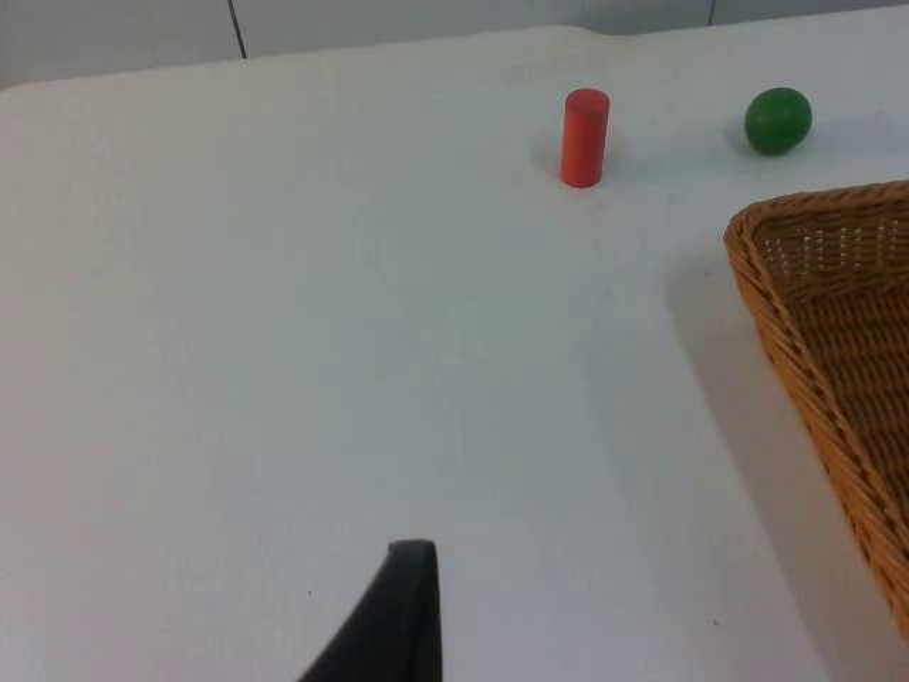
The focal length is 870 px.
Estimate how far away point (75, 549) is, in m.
0.455
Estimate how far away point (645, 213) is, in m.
0.601
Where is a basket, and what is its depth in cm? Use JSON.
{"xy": [818, 259], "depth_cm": 52.1}
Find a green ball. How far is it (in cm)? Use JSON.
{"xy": [777, 117], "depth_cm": 60.8}
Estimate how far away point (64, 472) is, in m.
0.487
